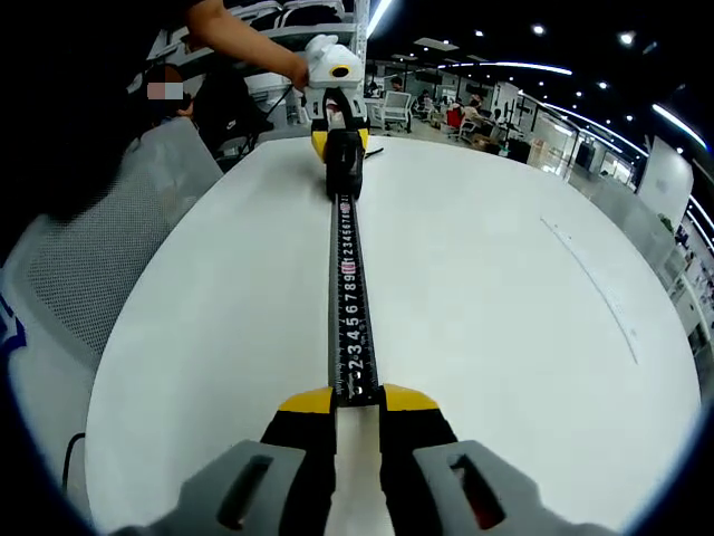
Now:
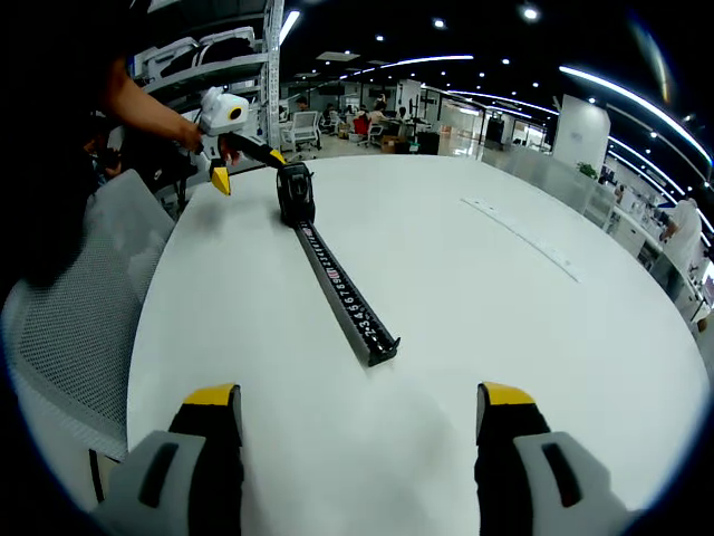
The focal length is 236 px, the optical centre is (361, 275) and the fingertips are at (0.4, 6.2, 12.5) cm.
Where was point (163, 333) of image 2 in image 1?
[163, 286]
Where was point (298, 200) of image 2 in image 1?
[343, 170]
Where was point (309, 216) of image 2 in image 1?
[353, 190]
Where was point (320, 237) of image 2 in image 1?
[356, 217]
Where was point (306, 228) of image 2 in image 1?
[345, 203]
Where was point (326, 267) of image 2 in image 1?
[344, 256]
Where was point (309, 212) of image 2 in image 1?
[353, 186]
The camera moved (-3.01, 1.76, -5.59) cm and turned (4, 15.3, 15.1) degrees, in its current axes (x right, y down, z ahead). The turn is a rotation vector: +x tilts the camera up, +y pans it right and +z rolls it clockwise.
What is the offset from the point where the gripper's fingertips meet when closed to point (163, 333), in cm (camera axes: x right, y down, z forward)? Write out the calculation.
In image 1: (163, 286)
Lens distortion: too large to triangulate
Depth ≈ 17.2 cm
Right of the camera ≈ -20.2 cm
Down from the camera ≈ 5.9 cm
Offset = (right, down, depth) − fingertips = (-20.2, 5.9, 17.2) − (0.4, 6.2, 12.5) = (-20.6, -0.3, 4.7) cm
Is that point where the fingertips would close? no
